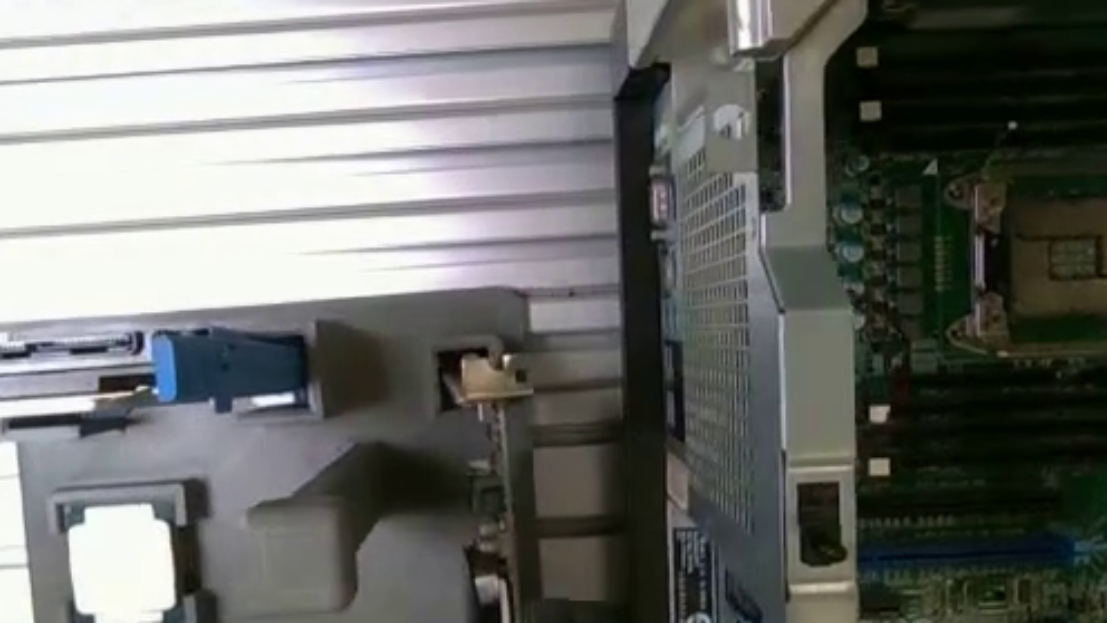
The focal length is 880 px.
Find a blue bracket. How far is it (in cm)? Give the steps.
Position in the image: (217, 367)
Opposite edges: (228, 329), (228, 409)
Apparent size = 409 − 329 = 80 px
Real size ≈ 2.3 cm
Depth = focal length × real size / apparent size = 880 × 2.3 / 80 = 25.3 cm
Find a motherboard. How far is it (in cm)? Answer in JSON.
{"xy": [1021, 173], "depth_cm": 34.8}
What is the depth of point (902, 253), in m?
0.347
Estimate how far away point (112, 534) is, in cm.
35.1
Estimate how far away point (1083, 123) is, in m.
0.347
